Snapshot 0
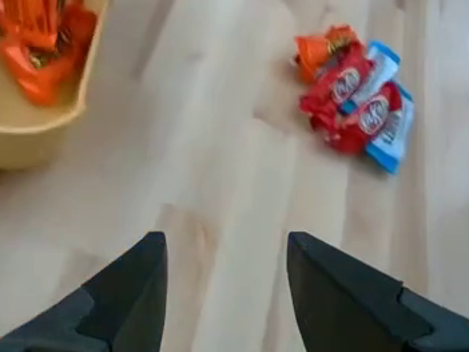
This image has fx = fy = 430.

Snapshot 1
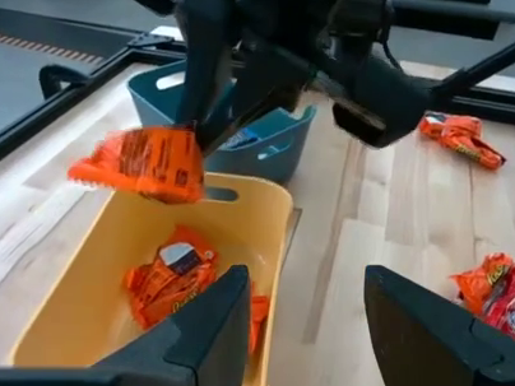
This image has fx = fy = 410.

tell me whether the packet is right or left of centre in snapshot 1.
Left.
